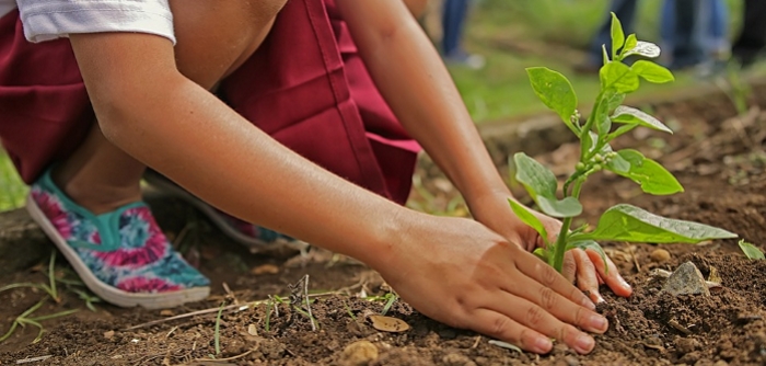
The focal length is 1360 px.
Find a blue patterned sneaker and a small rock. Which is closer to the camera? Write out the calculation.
Blue patterned sneaker: at (116, 250), depth ≈ 121.9 cm
Small rock: at (686, 282), depth ≈ 101.0 cm
Compare the depths: 101.0 < 121.9
Closer to the camera: small rock
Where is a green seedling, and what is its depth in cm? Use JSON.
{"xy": [605, 157], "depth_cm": 93.5}
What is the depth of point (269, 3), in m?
1.090
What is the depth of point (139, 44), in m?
0.945
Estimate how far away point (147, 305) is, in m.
1.194
